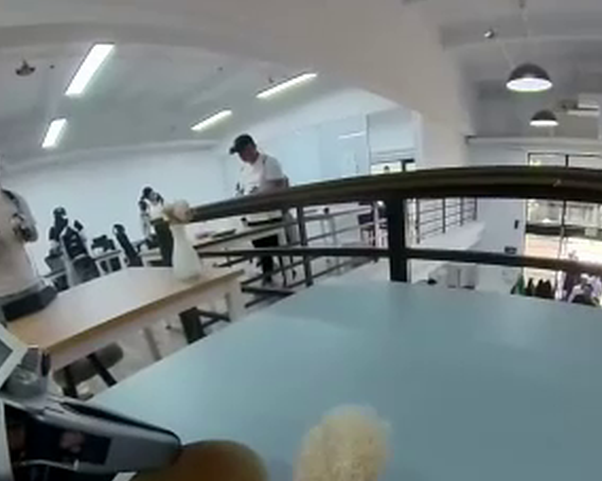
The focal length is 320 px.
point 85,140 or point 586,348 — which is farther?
point 85,140

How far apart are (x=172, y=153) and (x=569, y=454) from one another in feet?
19.46

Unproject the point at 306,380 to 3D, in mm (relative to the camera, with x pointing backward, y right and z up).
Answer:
(-367, 4, -169)

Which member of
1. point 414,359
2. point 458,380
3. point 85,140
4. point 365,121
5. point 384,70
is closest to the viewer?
point 458,380

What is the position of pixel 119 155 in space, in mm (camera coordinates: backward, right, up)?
(-4840, -2711, 1391)

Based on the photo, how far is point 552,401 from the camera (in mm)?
236

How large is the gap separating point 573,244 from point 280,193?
623.8 centimetres

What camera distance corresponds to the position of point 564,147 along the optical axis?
485.2 cm

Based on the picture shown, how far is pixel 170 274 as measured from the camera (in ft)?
4.40

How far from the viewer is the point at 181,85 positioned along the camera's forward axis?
4.92 metres

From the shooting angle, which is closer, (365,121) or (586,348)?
(586,348)

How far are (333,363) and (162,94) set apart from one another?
5661 millimetres

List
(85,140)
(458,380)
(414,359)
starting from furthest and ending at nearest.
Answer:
(85,140), (414,359), (458,380)

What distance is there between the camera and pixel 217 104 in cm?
564.3

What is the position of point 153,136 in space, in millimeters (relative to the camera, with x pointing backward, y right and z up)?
(-5153, -2301, 1714)

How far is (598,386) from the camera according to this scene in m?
0.24

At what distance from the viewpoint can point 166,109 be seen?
520.2cm

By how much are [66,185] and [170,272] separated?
415.3 centimetres

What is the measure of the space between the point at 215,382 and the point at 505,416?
1.176 ft

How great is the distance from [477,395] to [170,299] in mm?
941

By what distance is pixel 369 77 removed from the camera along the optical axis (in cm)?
362.7

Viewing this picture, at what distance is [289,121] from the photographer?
5705mm

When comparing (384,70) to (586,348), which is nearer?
(586,348)
